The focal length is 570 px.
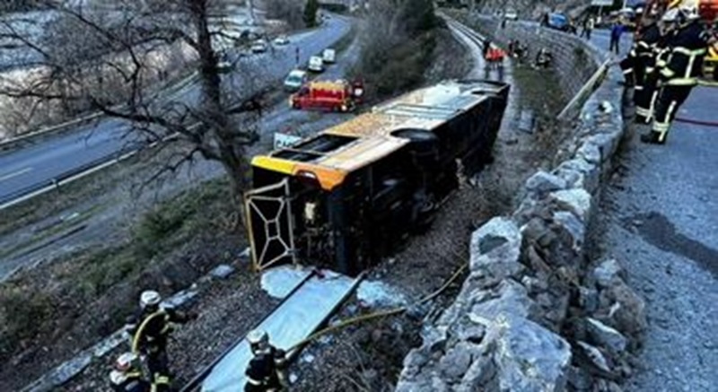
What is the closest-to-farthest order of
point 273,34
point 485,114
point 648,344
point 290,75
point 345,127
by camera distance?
point 648,344
point 345,127
point 485,114
point 273,34
point 290,75

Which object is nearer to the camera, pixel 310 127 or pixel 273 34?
pixel 273 34

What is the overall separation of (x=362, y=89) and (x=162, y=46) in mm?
22134

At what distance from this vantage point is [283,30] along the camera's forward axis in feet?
110

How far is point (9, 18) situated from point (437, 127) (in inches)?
351

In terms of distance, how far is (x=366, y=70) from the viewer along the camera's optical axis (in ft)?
130

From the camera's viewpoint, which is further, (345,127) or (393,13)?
(393,13)

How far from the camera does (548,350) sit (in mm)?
3072

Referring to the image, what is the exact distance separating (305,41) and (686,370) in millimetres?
61182

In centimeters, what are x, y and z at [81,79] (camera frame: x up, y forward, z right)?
(243, 1191, -578)

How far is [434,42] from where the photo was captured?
40281mm

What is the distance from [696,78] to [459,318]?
721 cm

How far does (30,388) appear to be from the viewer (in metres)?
7.86

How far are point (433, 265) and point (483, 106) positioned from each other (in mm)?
4830

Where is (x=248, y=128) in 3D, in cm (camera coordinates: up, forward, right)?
(195, 1656, -320)

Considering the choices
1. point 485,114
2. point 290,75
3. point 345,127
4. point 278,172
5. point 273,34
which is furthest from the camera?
point 290,75

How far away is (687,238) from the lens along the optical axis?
616 centimetres

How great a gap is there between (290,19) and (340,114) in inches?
877

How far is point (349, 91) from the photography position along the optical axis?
33938 mm

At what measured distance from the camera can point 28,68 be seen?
12.1 meters

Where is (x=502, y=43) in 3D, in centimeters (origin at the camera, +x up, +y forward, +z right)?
(988, 3709, 927)

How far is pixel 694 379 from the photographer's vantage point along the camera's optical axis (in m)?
4.02

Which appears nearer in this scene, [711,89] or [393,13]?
[711,89]
